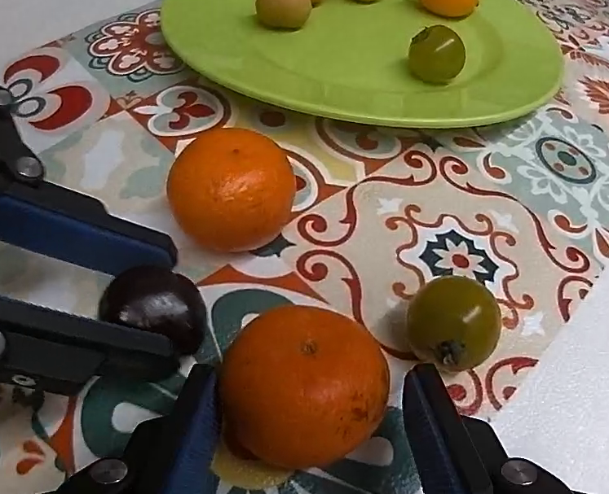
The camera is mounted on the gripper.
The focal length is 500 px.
For this image, determine the depth of the green plate at pixel (518, 87). Reply in plain English. Answer: It's about 20.8 centimeters away.
Roughly how far is the orange at pixel (231, 187) from the green plate at pixel (518, 87) in the actual scene? Reply in plain English. Answer: About 14.8 centimeters apart.
Does the orange at pixel (231, 187) sit beyond the 6.8 centimeters mark from the camera? (Y/N) Answer: Y
Please report the distance between the lens and the mandarin at pixel (304, 385). Reply in plain English. Answer: I'd say 10.4 centimeters.
What is the depth value of point (518, 15)? Reply in plain English. Answer: Approximately 26.4 centimeters.
What is the distance between the camera and point (92, 455)? Reply in plain English. Answer: Depth: 11.8 centimeters.
